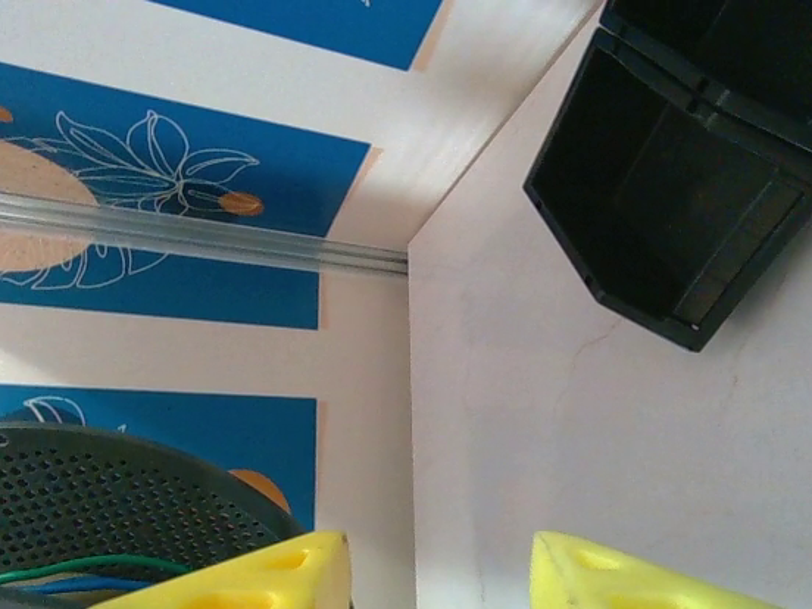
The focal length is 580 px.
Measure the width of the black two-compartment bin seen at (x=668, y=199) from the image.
About 0.118 m.
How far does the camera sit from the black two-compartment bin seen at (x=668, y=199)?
About 0.406 m.
